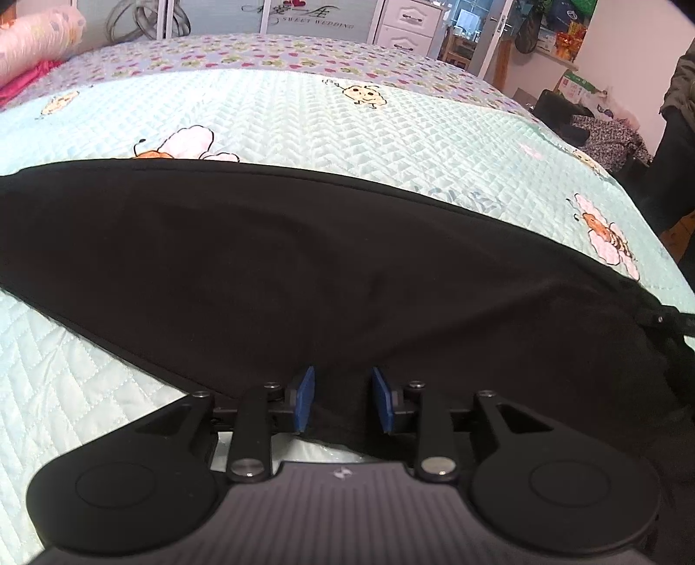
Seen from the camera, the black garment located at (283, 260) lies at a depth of 19.2 cm.
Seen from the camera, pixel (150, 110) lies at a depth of 32.0 cm.
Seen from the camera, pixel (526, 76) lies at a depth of 175.0 cm.
